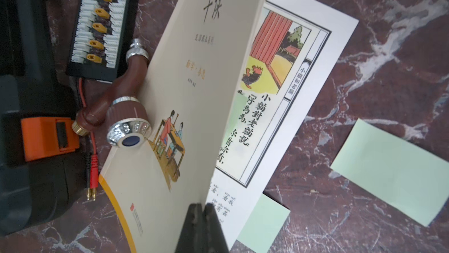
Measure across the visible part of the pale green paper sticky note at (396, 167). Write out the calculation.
True size ≈ 5.3 cm
Edge pixels: (379, 198), (411, 143)
Size in pixels = √((411 − 379)² + (198 − 143)²) = 64 px
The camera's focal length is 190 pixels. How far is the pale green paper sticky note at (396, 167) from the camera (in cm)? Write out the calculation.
Depth = focal length × true size ÷ size in pixels = 190 × 5.3 ÷ 64 = 15.7 cm
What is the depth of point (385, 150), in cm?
17.2
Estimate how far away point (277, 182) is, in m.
0.19
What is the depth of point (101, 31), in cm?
21.9
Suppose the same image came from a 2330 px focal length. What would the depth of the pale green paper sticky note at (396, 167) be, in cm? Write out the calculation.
Depth = focal length × true size ÷ size in pixels = 2330 × 5.3 ÷ 64 = 193.0 cm
